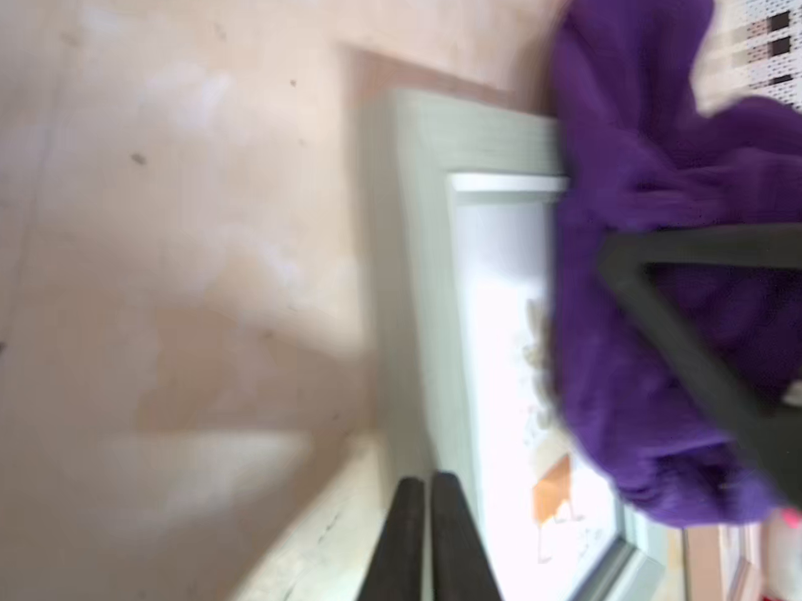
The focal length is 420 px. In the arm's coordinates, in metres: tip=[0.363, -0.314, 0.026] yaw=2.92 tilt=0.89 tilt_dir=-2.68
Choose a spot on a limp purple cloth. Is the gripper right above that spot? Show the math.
Limp purple cloth: pixel (664, 165)
Where the gripper would land: (375, 472)
Error right in the image: about 0.074 m
Error up in the image: about 0.078 m
Image right, in the arm's axes = (cos(yaw), sin(yaw)) = (cos(2.92), sin(2.92)) = (-0.976, 0.220)
Image up, in the arm's axes = (-sin(yaw), cos(yaw)) = (-0.220, -0.976)
Move = error right * image right + error up * image up = 0.074 * (-0.976, 0.220) + 0.078 * (-0.220, -0.976) = (-0.089, -0.060) m
Target = tip + move = (0.363, -0.314) + (-0.089, -0.060) = (0.274, -0.374) m
Length of the move = sqrt((-0.089)^2 + (-0.060)^2) = 0.107 m
Lined up (within 0.02 m)? 0.107 >= 0.02, so no
